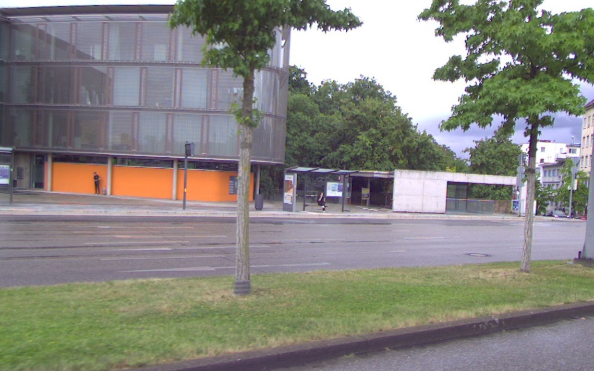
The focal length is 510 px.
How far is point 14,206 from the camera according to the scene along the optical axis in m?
22.8

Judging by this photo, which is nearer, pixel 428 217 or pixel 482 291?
pixel 482 291

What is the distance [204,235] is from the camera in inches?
675

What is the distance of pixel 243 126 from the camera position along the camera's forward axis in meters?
6.90

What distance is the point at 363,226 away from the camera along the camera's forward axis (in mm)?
23975

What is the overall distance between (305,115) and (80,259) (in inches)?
1647

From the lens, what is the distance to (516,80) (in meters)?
9.46

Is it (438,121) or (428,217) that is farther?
(428,217)

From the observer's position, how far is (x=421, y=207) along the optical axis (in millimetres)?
39490

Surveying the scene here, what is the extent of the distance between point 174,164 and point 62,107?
30.9 feet

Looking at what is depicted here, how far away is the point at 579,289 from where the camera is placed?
7.94m

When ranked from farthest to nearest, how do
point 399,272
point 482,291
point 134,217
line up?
point 134,217 > point 399,272 > point 482,291

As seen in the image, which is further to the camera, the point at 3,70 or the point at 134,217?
the point at 3,70

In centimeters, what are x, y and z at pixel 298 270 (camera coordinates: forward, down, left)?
(962, 155, -3)

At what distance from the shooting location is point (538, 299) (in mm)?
6908

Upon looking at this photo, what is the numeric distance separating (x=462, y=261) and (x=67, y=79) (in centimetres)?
3575

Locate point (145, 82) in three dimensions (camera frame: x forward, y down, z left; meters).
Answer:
(37.64, -7.27, 11.06)

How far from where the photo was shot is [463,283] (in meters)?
8.21

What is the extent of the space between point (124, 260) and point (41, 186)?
34.7 meters

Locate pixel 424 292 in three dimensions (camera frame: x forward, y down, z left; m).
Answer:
(7.37, 1.49, -1.84)

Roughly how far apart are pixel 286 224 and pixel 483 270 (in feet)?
45.5

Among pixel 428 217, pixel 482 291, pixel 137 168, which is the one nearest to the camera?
pixel 482 291

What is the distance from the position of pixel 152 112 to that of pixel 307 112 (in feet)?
66.7
